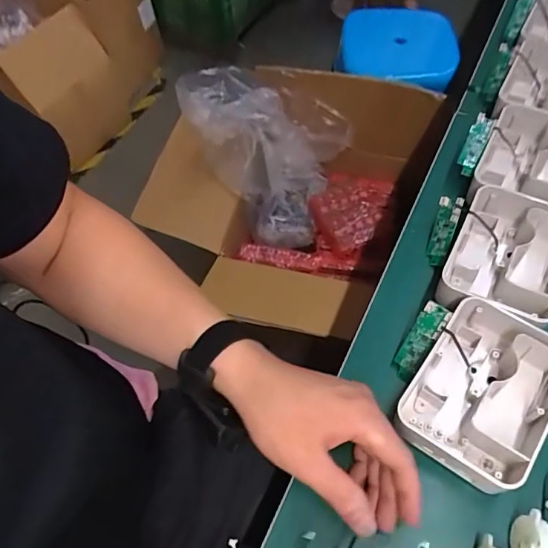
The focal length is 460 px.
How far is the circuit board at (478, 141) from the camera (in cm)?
48.6
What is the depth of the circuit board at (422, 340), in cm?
38.3
